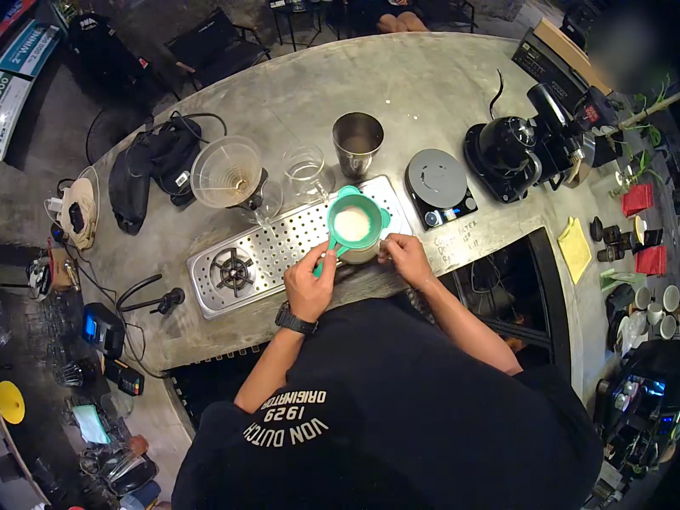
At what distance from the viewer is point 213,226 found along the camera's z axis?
1.905 feet

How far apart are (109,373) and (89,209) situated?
562mm

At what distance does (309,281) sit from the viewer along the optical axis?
38.0 centimetres

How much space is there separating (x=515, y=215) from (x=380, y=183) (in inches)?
14.89

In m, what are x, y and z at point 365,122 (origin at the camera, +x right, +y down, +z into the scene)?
(0.049, -0.240, 0.432)

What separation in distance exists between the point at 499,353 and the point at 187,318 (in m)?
0.680

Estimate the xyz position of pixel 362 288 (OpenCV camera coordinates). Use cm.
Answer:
(4.8, 7.2, 56.1)

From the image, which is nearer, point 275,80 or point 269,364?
point 269,364

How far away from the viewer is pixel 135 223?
0.558 m

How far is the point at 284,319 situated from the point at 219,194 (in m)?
0.242

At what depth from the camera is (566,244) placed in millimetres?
566

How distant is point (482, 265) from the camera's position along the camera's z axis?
132.1cm

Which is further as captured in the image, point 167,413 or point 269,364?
point 167,413

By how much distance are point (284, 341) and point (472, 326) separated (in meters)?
0.308

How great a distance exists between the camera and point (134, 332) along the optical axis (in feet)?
1.812

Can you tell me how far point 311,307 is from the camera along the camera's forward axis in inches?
15.19

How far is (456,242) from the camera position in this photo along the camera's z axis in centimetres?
56.8

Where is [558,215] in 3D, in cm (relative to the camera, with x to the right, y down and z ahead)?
(67.2, -12.4, 58.5)

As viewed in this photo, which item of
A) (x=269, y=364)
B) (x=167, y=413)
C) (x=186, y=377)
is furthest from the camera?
(x=186, y=377)

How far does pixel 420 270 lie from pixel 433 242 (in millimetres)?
169

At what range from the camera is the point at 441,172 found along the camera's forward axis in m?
0.545

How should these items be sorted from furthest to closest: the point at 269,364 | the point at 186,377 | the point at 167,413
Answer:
the point at 186,377, the point at 167,413, the point at 269,364
